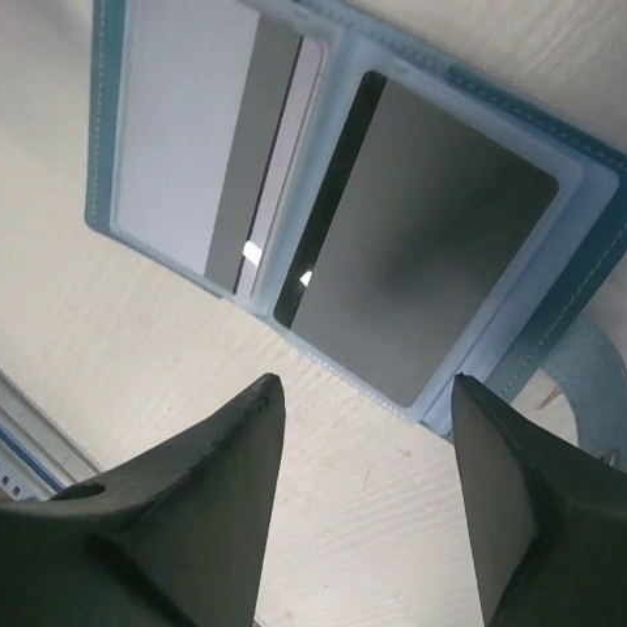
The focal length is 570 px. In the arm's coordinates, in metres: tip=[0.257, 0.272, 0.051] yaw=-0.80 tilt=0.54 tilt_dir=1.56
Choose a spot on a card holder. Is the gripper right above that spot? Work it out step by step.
Card holder: pixel (349, 186)
Spot straight below the gripper: (406, 332)
Offset right in the image ≈ -0.018 m
Offset up in the image ≈ 0.044 m
Image right, in the arm's axes = (cos(yaw), sin(yaw)) = (cos(-0.80), sin(-0.80)) = (0.697, -0.717)
Image up, in the arm's axes = (-sin(yaw), cos(yaw)) = (0.717, 0.697)
Move = offset right × image right + offset up × image up = -0.018 × (0.697, -0.717) + 0.044 × (0.717, 0.697) = (0.019, 0.044) m
Target = tip + move = (0.257, 0.272) + (0.019, 0.044) = (0.276, 0.316) m
Distance to move = √(0.019² + 0.044²) = 0.048 m
Lined up (within 0.02 m)? 0.048 ≥ 0.02, so no
